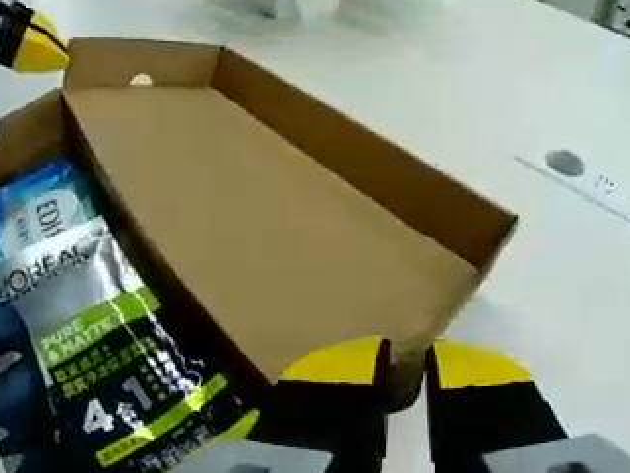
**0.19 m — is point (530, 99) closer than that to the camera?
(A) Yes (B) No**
(B) No

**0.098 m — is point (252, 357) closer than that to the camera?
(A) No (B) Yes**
(A) No

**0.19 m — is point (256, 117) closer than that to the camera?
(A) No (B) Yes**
(A) No

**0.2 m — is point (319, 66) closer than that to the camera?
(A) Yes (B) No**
(B) No

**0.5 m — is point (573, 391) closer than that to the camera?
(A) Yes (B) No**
(A) Yes

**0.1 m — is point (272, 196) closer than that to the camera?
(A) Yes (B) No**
(B) No

